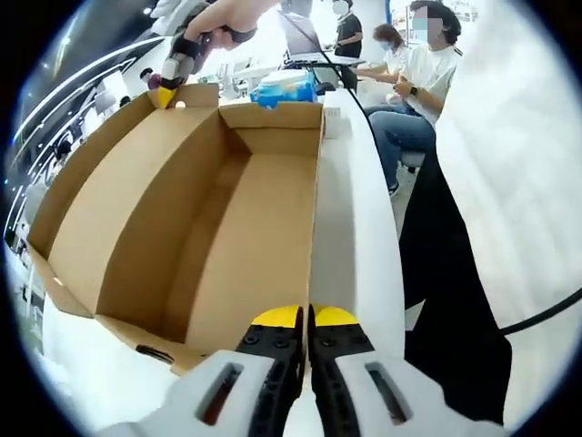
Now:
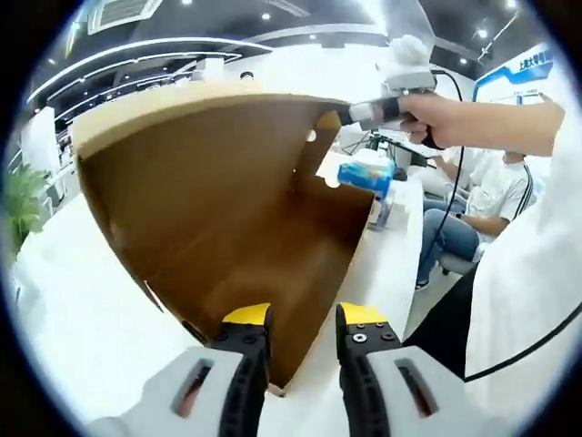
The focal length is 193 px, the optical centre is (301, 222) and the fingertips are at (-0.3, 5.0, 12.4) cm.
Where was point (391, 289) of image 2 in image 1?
[371, 204]
